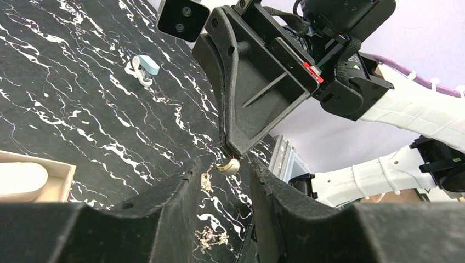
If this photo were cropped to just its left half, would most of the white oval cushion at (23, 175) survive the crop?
yes
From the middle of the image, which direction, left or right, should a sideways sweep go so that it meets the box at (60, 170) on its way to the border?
left
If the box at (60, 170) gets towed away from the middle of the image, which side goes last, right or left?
right
